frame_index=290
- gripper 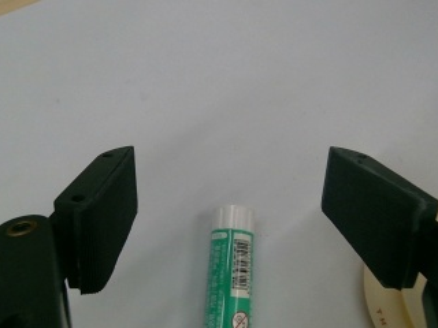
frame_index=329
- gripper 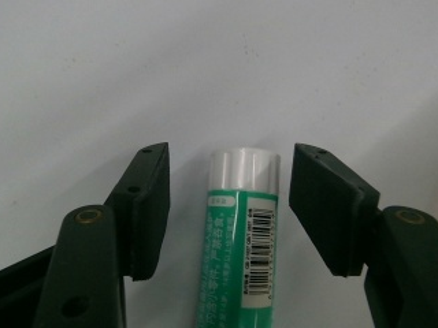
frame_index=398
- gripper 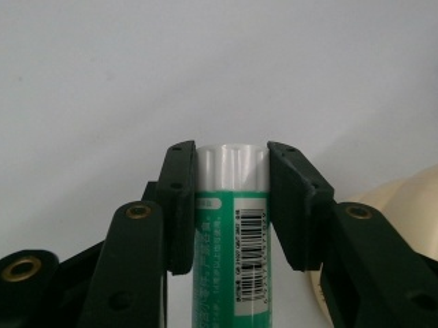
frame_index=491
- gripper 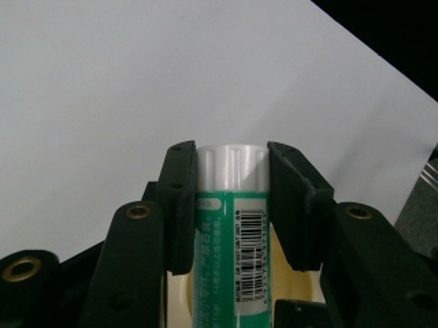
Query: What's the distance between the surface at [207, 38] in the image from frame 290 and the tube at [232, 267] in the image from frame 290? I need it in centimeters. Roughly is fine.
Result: approx. 19 cm
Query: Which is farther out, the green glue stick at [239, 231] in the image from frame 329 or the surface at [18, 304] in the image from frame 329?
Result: the green glue stick at [239, 231] in the image from frame 329
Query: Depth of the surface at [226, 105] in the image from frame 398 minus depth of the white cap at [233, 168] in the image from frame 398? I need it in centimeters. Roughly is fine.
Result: approx. 14 cm
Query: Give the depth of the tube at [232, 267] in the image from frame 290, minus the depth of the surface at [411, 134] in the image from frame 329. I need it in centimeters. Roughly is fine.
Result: 2 cm
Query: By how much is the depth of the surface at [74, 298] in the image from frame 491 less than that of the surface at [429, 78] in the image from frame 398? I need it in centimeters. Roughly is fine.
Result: 21 cm
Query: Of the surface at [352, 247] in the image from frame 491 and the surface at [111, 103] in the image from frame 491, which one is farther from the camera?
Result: the surface at [111, 103] in the image from frame 491
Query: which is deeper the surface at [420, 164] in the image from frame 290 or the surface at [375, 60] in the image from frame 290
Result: the surface at [375, 60] in the image from frame 290
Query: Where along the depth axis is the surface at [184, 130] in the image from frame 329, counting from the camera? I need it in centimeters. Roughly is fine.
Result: approx. 12 cm
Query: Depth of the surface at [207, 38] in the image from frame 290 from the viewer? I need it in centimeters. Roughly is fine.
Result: approx. 26 cm
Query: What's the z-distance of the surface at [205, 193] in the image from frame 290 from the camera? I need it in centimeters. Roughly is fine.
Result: approx. 20 cm
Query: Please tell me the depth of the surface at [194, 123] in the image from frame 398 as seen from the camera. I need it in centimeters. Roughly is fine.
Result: approx. 22 cm
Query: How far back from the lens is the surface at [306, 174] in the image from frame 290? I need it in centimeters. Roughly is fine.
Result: approx. 21 cm
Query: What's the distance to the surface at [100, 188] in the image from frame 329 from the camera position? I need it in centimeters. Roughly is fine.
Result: approx. 12 cm
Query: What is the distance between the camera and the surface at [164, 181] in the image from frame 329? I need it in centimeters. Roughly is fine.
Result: approx. 9 cm
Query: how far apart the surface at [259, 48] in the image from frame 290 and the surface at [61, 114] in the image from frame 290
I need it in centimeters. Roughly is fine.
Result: approx. 17 cm
